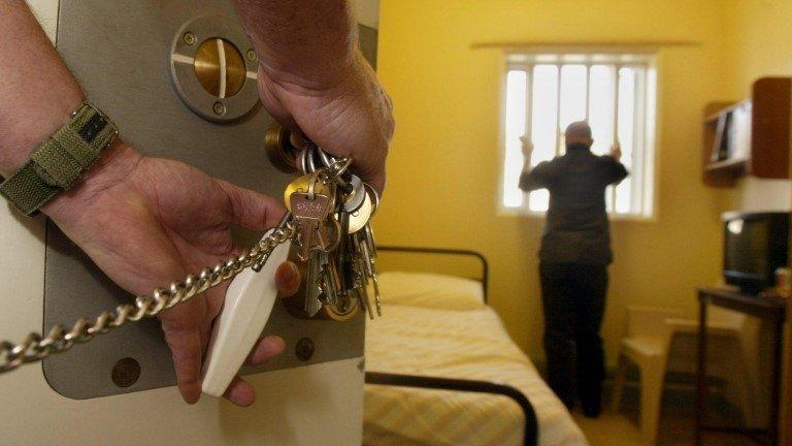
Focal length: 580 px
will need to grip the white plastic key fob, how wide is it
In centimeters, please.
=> That'd be about 3.4 cm.
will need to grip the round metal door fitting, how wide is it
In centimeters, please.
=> That'd be about 9.4 cm.
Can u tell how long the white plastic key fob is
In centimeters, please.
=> Maybe 13.7 cm.
